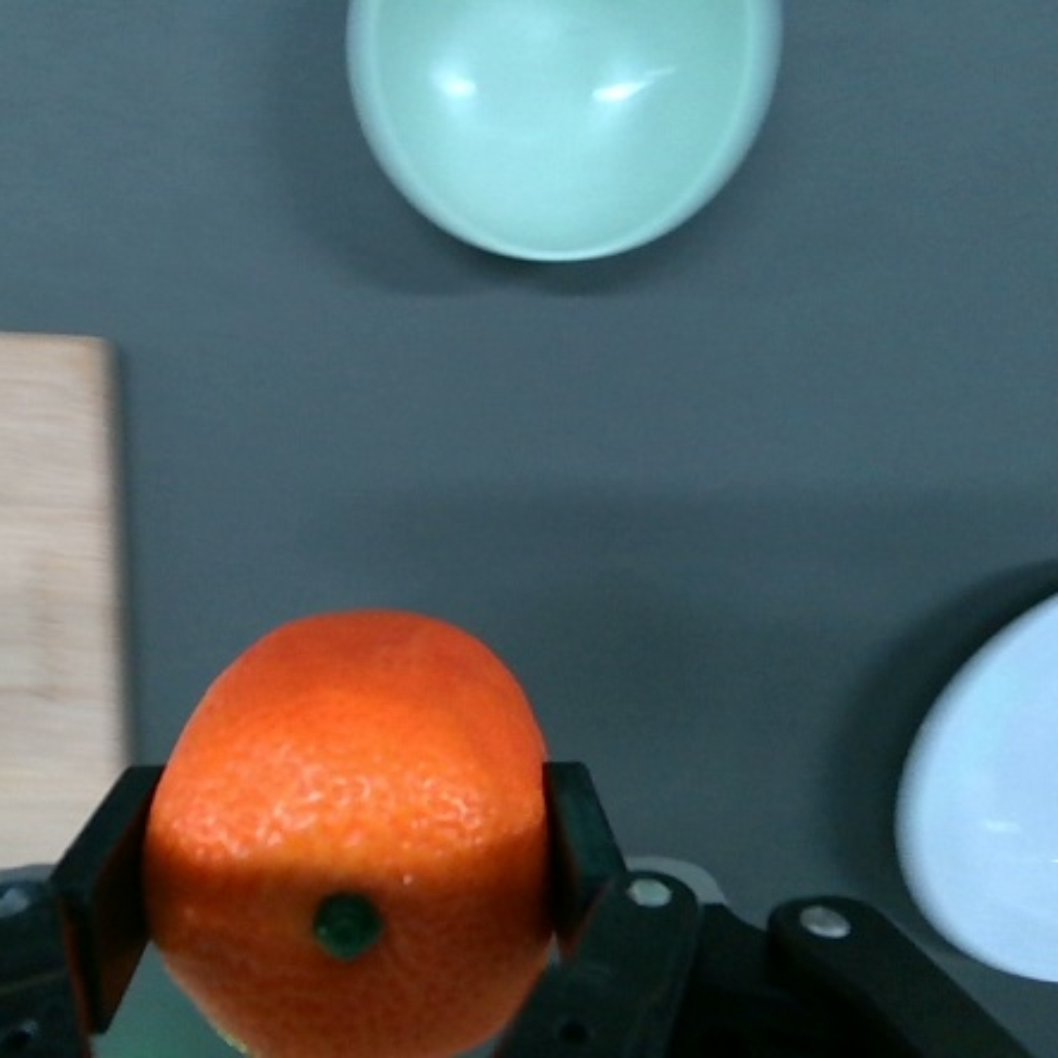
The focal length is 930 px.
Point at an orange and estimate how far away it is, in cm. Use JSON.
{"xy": [347, 844], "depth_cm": 12.8}
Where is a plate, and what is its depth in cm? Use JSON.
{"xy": [1037, 777], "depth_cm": 43.0}
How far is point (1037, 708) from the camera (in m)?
0.419
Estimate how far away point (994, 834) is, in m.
0.431
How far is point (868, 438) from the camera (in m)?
0.397
